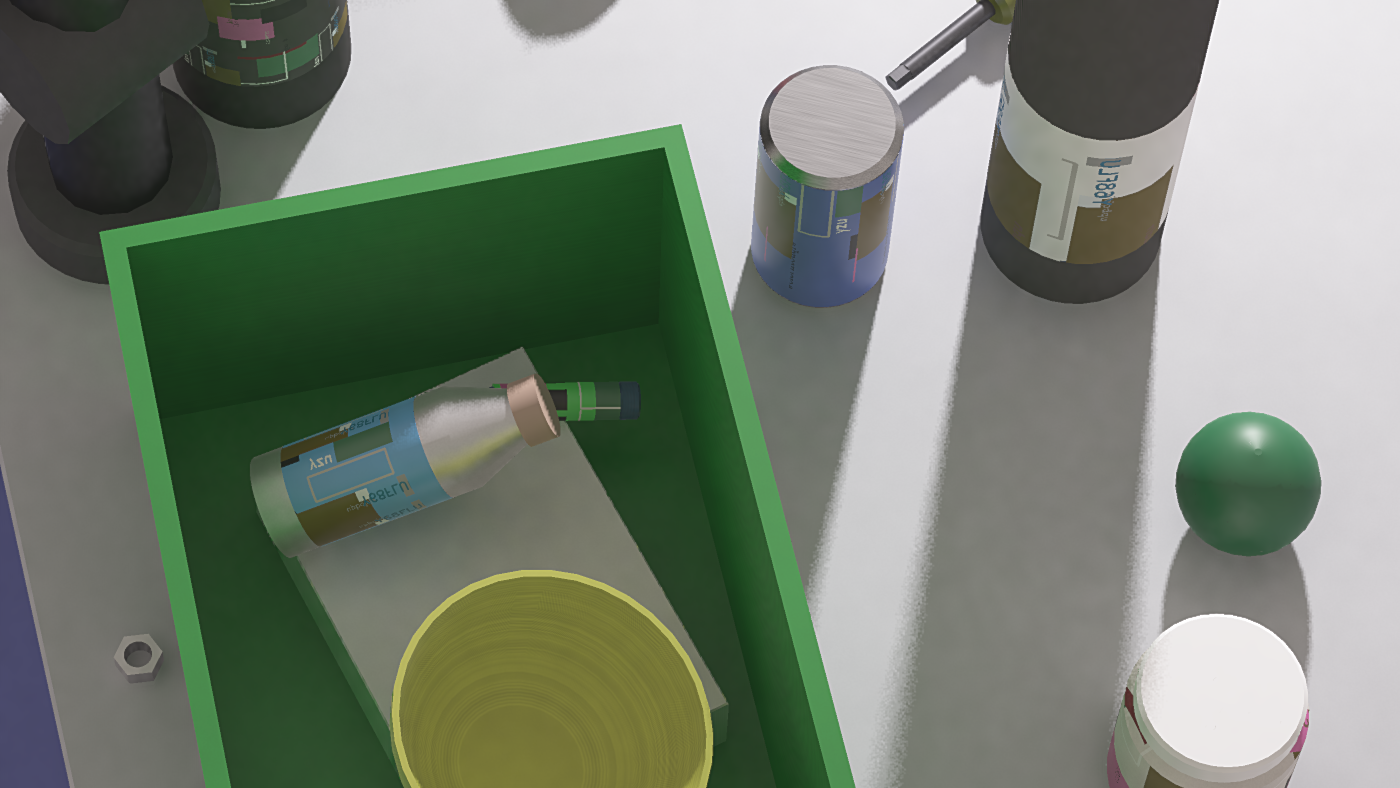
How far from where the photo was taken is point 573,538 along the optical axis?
199.1cm

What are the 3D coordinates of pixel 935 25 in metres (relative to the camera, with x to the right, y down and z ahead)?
(0.116, -0.182, 2.174)

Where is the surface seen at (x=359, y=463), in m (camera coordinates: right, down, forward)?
(-0.150, 0.031, 1.937)

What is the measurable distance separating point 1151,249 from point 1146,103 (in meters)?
0.16

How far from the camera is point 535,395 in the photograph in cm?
193.3

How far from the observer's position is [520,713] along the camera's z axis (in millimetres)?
1893

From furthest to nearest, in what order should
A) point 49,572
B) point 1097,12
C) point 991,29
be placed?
1. point 991,29
2. point 49,572
3. point 1097,12

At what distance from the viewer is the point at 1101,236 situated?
6.714ft

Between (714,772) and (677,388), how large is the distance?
0.627 feet

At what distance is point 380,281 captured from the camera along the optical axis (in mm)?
1993

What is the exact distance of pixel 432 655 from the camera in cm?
186.4

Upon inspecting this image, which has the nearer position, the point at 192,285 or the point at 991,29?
the point at 192,285

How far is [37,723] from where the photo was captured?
8.852ft

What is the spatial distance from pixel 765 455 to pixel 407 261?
21.0 cm

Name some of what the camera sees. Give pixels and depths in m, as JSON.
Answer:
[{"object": "nut", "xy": [134, 646], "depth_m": 2.007}, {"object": "can", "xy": [826, 185], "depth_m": 1.994}]

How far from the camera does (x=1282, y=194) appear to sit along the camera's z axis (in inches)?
84.07

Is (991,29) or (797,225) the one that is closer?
(797,225)

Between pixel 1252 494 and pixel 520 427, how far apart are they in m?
0.34
